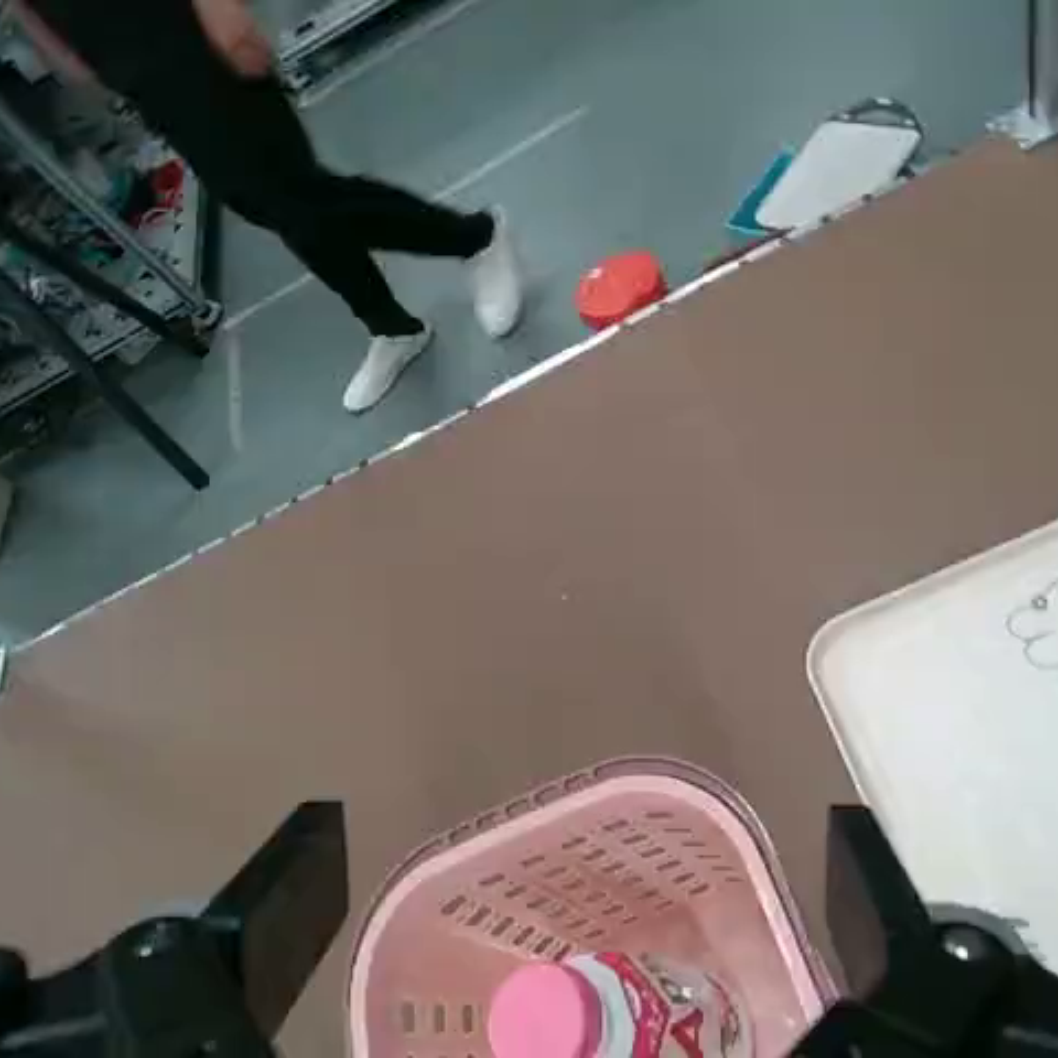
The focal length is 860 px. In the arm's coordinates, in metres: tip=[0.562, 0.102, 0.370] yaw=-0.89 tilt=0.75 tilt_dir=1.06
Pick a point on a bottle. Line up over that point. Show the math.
Bottle: at (611, 1003)
Where the gripper would land: (802, 948)
Offset right in the picture: about -0.073 m
Offset up in the picture: about -0.017 m
Picture right, in the arm's axes = (cos(yaw), sin(yaw)) = (cos(-0.89), sin(-0.89)) = (0.629, -0.777)
Picture up, in the arm's axes = (-sin(yaw), cos(yaw)) = (0.777, 0.629)
Move = offset right * picture right + offset up * picture up = -0.073 * (0.629, -0.777) + (-0.017) * (0.777, 0.629) = (-0.059, 0.046) m
Goal = tip + move = (0.562, 0.102) + (-0.059, 0.046) = (0.503, 0.148) m
Length of the move = sqrt((-0.059)^2 + 0.046^2) = 0.075 m
Lined up before the move (within 0.02 m)? 0.075 >= 0.02, so no
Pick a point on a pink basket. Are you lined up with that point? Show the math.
Pink basket: at (635, 858)
Where the gripper would land: (802, 948)
Offset right in the picture: about -0.092 m
Offset up in the picture: about 0.053 m
Picture right, in the arm's axes = (cos(yaw), sin(yaw)) = (cos(-0.89), sin(-0.89)) = (0.629, -0.777)
Picture up, in the arm's axes = (-sin(yaw), cos(yaw)) = (0.777, 0.629)
Move = offset right * picture right + offset up * picture up = -0.092 * (0.629, -0.777) + 0.053 * (0.777, 0.629) = (-0.017, 0.105) m
Goal = tip + move = (0.562, 0.102) + (-0.017, 0.105) = (0.545, 0.207) m
Length of the move = sqrt((-0.017)^2 + 0.105^2) = 0.106 m
Lined up (within 0.02 m)? 0.106 >= 0.02, so no
